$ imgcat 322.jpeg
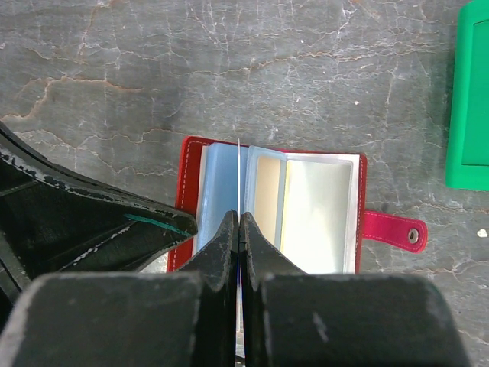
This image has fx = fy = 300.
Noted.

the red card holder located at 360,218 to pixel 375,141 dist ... 2.4 in.
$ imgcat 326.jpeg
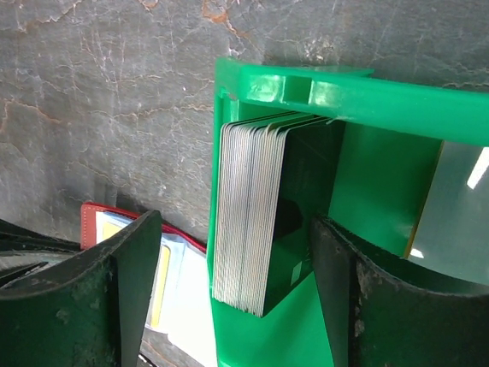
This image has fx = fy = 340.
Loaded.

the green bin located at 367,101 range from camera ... 3.1 in.
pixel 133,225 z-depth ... 4.9 in.
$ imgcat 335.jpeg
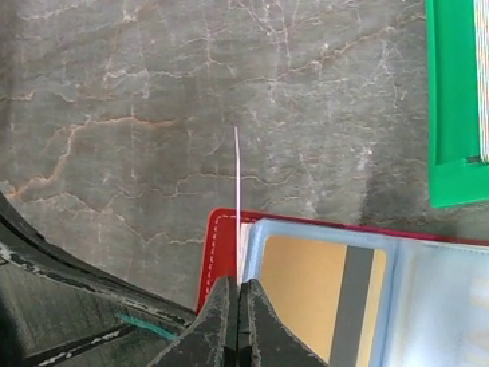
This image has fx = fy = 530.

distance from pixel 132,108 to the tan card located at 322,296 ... 6.6 in.
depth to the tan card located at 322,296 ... 8.3 in.
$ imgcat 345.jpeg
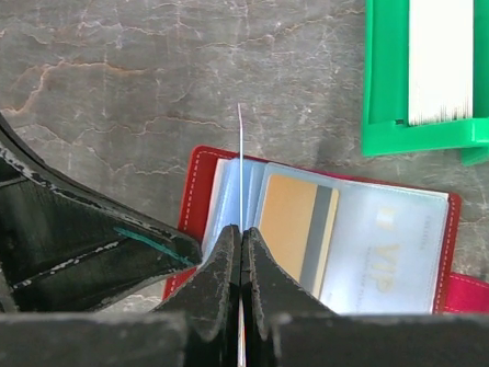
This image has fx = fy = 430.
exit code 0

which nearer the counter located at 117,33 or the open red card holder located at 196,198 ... The open red card holder.
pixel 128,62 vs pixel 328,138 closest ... Pixel 328,138.
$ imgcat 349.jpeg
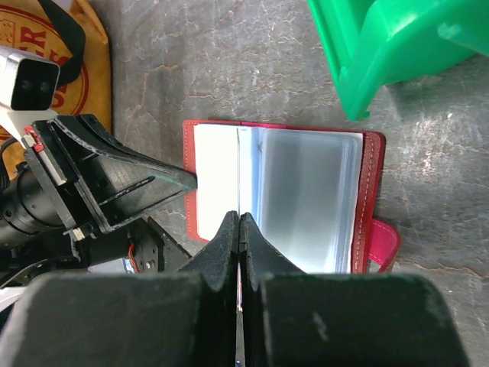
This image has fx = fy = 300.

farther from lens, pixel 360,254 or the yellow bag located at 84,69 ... The yellow bag located at 84,69.
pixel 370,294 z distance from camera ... 1.3 in.
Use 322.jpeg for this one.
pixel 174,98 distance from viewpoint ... 9.4 in.
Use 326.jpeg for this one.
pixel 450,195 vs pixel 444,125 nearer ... Pixel 444,125.
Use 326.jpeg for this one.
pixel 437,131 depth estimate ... 2.9 in.
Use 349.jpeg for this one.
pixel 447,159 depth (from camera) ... 4.8 in.
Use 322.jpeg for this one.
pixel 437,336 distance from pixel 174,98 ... 9.3 in.
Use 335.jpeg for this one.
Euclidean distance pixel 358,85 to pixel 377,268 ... 3.5 in.
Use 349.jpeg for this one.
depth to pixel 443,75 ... 4.7 in.
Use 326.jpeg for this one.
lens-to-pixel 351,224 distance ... 6.6 in.
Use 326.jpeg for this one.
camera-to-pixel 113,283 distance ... 3.6 in.
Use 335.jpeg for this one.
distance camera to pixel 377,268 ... 8.4 in.
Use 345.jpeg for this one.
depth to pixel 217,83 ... 10.7 in.
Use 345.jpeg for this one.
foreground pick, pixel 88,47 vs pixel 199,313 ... Pixel 199,313.
